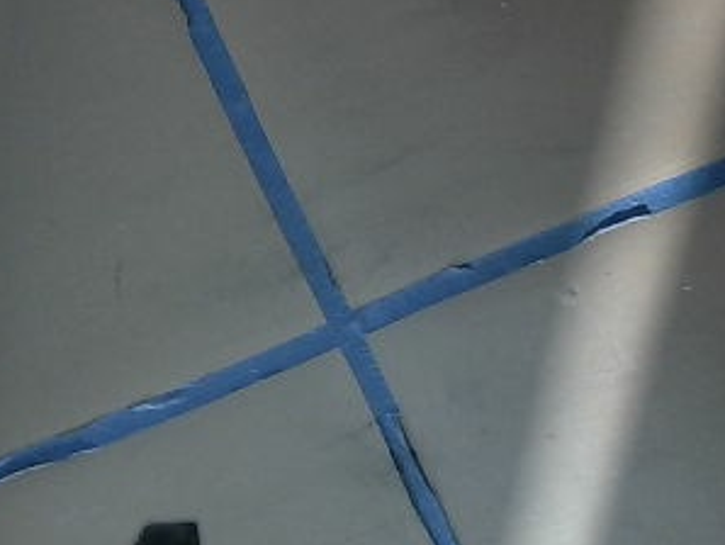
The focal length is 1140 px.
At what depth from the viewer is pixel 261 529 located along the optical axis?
0.440 meters

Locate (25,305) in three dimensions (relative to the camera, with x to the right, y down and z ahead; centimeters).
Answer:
(-12.3, 1.2, 42.9)

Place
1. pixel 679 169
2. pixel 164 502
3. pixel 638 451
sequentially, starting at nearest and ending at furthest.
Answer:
pixel 679 169 < pixel 638 451 < pixel 164 502

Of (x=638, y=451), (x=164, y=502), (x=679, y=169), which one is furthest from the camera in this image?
(x=164, y=502)

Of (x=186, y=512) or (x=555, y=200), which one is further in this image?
(x=186, y=512)

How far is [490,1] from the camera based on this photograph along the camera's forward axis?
0.382 m

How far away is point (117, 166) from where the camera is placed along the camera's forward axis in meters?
0.412

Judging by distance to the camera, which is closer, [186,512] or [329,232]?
[329,232]

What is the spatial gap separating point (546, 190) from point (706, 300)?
0.230 ft

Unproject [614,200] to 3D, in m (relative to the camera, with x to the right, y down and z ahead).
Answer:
(0.088, -0.025, 0.394)

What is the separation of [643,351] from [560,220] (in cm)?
5.7

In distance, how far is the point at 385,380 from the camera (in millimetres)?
420

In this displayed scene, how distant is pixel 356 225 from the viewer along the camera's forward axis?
407mm

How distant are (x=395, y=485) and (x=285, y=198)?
0.379 ft

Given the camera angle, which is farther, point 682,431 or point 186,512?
point 186,512

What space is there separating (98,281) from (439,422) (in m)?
0.134

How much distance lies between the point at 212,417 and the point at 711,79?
8.59 inches

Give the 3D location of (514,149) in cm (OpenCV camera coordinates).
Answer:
(5.3, -4.3, 39.3)

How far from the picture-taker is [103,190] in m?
0.415

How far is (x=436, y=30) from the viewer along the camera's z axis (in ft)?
1.269

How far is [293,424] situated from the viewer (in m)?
0.428

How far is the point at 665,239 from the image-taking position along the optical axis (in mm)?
395

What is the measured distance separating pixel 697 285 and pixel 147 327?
0.656 ft
